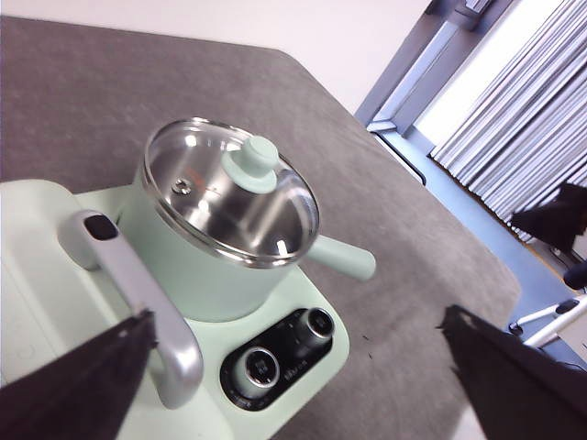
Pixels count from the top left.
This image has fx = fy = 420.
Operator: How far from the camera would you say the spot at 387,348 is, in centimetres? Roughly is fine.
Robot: Relative to the camera, the spot at 387,348 sits at a depth of 53 cm.
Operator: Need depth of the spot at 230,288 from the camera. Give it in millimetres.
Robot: From the lens, the spot at 230,288 is about 321 mm away.
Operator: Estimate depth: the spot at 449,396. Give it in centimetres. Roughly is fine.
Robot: The distance between the lens and the spot at 449,396 is 53 cm.
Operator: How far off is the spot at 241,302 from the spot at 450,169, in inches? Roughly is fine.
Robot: The 3D distance between the spot at 450,169 and the spot at 241,302 comes to 128 in.
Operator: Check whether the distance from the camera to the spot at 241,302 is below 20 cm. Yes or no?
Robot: no
